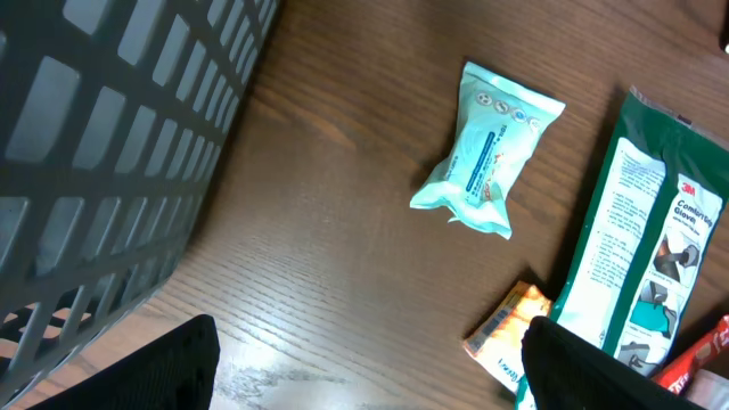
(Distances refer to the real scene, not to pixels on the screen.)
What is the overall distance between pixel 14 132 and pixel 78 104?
20mm

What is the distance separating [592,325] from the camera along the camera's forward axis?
0.936ft

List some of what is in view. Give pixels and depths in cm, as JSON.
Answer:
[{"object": "mint packet", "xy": [488, 150], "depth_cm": 27.8}, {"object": "counter", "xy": [342, 262], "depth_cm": 30.5}, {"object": "green pack", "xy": [638, 251], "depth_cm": 29.6}]

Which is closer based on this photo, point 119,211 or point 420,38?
point 119,211

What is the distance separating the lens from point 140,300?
0.213 metres

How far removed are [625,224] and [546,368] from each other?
262mm

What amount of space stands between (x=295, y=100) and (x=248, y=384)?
0.769 feet

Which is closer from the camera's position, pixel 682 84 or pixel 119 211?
pixel 119 211

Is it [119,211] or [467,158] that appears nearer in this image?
[119,211]

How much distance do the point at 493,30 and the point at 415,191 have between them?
0.509 feet

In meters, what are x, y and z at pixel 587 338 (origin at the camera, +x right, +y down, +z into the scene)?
(0.170, 0.103, 0.283)

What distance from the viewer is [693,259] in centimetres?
31.4

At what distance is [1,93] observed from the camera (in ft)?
0.257

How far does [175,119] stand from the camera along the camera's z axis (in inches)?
6.42

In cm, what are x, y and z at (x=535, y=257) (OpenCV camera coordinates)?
(14.4, 4.5, 31.6)

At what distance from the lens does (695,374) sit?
31.6 centimetres

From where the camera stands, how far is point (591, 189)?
320 millimetres

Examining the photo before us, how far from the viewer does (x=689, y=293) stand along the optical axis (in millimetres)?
315
